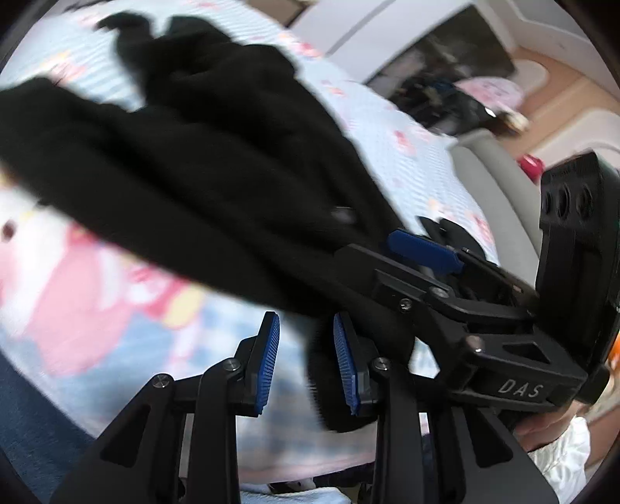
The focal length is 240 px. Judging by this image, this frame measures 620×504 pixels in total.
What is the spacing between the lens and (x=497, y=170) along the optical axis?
992mm

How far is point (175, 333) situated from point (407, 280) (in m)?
0.13

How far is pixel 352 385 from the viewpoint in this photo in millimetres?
70

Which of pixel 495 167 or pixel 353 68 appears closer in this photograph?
pixel 495 167

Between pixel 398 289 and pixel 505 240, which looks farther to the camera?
pixel 505 240

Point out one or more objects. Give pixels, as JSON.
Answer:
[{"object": "floor", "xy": [560, 106]}, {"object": "black garment", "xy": [186, 163]}, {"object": "light blue checked cartoon sheet", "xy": [116, 310]}]

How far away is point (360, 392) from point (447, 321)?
0.04 metres

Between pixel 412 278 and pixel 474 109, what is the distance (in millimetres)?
2205

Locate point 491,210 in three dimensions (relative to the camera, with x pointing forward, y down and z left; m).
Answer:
(0.940, -0.253, -0.954)

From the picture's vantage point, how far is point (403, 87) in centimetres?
156.5

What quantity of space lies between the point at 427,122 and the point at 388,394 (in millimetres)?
2423

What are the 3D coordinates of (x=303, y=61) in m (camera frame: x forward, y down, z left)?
(0.682, -0.752, 0.005)

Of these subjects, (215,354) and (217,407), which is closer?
(217,407)

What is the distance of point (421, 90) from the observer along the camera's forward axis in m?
1.54

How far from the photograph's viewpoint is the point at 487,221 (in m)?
0.93

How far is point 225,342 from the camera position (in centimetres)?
14.4

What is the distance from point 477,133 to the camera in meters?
1.16

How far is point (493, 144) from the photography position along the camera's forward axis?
41.54 inches
